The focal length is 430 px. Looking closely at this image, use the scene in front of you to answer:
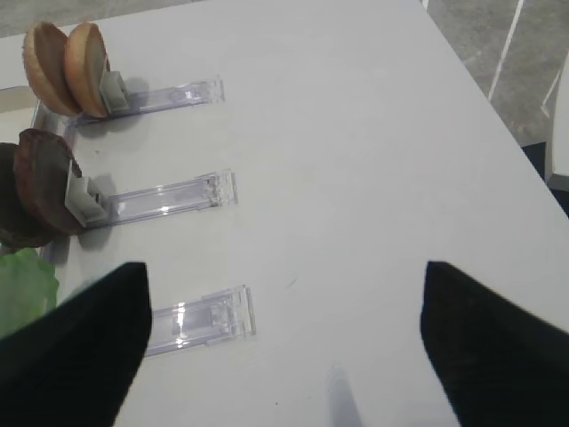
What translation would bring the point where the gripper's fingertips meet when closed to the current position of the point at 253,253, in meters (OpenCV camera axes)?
(-0.026, 0.017, 0.218)

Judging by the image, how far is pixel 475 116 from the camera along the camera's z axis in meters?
0.424

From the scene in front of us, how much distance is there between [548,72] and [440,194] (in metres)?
1.526

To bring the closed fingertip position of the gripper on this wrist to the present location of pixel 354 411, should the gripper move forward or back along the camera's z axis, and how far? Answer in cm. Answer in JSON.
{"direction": "forward", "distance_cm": 14.8}

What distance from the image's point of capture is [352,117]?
17.07 inches

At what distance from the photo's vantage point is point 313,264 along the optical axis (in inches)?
13.03

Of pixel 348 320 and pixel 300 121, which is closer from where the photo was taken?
pixel 348 320

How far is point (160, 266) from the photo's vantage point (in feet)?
1.107

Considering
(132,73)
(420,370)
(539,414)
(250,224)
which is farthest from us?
(132,73)

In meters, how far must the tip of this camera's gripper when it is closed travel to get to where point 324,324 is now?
0.191

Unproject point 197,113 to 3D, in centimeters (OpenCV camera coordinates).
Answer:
(-9.3, -9.0, 45.1)

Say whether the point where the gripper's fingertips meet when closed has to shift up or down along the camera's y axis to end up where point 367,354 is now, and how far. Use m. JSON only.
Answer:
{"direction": "down", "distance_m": 0.077}

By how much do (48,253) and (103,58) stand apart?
0.196 m

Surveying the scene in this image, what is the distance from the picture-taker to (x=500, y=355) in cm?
8.4

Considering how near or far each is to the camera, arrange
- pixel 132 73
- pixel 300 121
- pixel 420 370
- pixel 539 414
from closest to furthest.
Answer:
pixel 539 414
pixel 420 370
pixel 300 121
pixel 132 73

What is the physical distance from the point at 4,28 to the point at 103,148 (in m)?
1.935

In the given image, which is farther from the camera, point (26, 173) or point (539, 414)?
point (26, 173)

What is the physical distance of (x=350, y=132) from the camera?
0.421m

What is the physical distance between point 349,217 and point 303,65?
0.215 metres

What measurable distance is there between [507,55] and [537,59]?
10.6cm

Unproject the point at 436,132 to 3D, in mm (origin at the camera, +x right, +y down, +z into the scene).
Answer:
(141, -64, 413)

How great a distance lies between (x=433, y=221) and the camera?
353mm

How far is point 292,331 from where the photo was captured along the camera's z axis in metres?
0.299

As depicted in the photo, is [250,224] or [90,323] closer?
[90,323]

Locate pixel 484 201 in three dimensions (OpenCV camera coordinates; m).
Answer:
(0.165, 0.001, 0.363)

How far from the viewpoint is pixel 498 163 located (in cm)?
38.8

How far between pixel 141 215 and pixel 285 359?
0.173 metres
